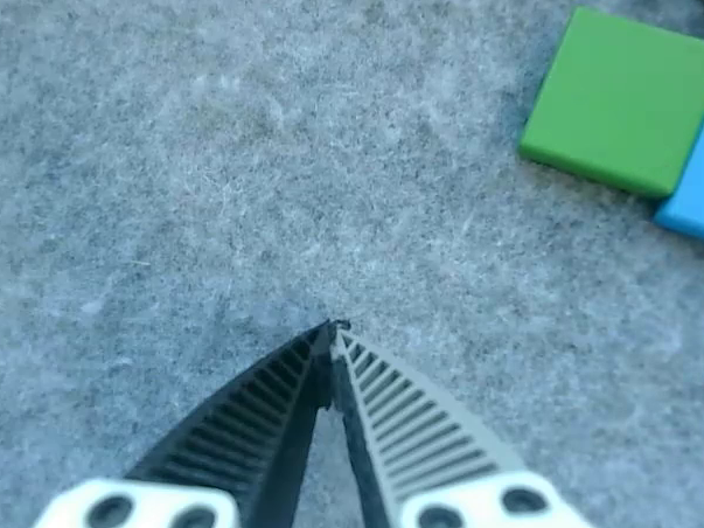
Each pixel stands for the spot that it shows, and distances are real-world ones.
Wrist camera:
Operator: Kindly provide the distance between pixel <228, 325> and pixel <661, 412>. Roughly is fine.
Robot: 0.11 m.
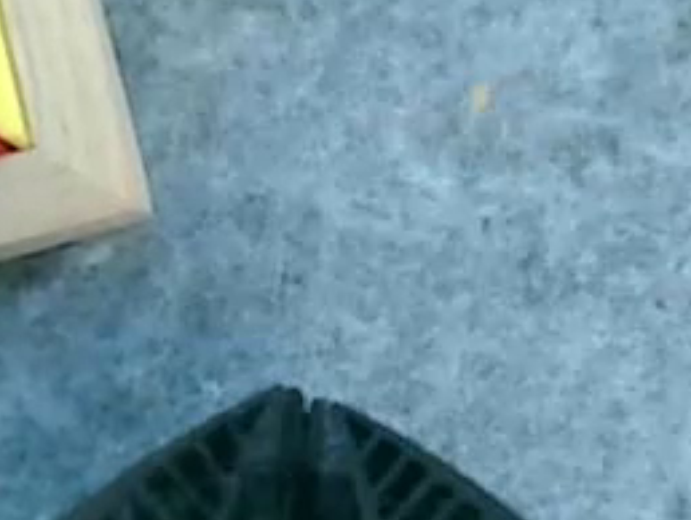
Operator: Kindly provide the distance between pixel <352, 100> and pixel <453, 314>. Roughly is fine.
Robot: 0.03 m.
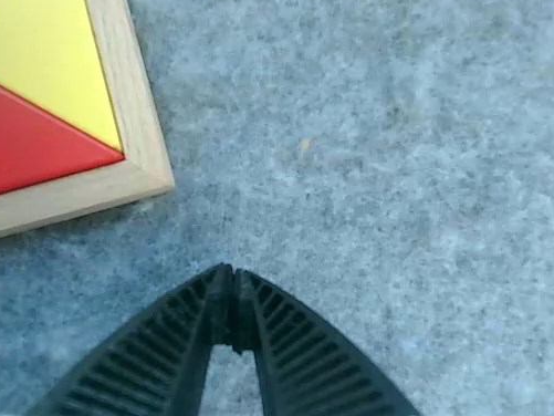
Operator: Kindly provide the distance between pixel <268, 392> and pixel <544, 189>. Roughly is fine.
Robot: 0.10 m.
